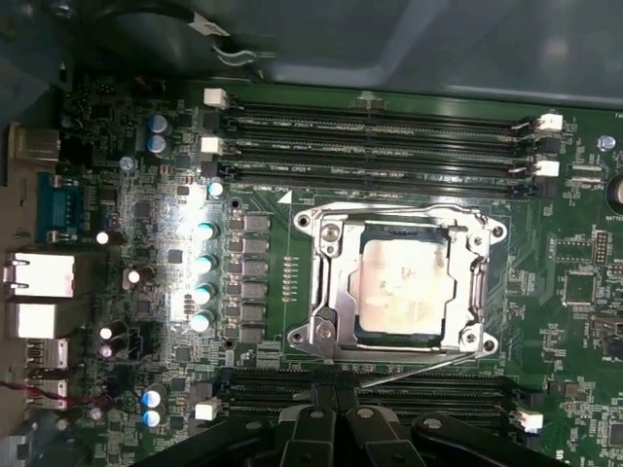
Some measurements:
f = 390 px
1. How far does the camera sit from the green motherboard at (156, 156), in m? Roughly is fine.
0.18 m.
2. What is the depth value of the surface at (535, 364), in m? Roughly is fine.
0.19 m.
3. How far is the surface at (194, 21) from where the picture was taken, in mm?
132 mm.
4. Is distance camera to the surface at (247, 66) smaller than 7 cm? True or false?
False.
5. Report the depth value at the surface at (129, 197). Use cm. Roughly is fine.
18 cm.
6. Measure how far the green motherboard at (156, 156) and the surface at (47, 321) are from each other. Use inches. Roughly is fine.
3 in.
